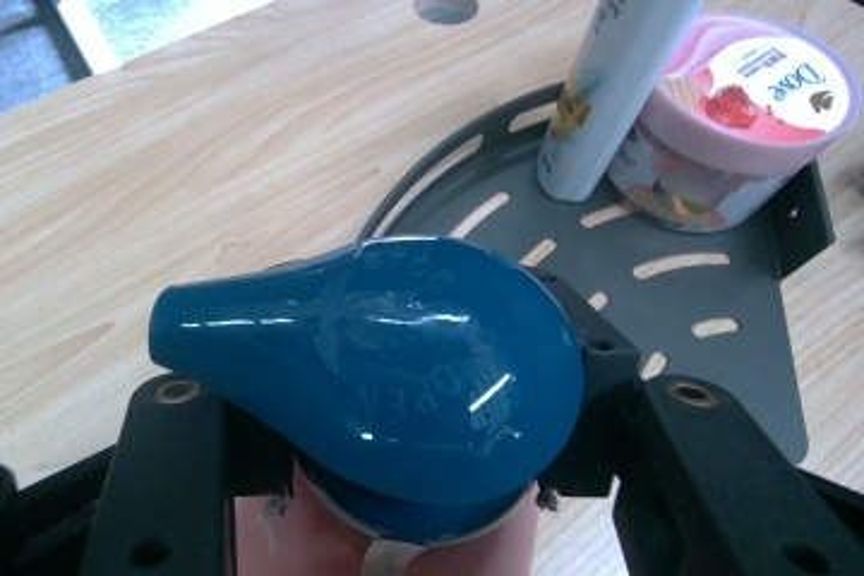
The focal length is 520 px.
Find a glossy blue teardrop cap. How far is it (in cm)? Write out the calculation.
Position in the image: (392, 346)
Endpoints: (174, 372), (582, 372)
Size in pixels = 582 - 174 = 408 px
Real size ≈ 5.9 cm
Distance from the camera = focal length * real size / size in pixels = 520 * 5.9 / 408 = 7.5 cm
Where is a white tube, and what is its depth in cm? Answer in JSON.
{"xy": [639, 27], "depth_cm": 21.0}
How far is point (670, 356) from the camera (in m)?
0.258
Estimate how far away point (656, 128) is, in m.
0.256
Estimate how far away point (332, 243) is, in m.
0.296
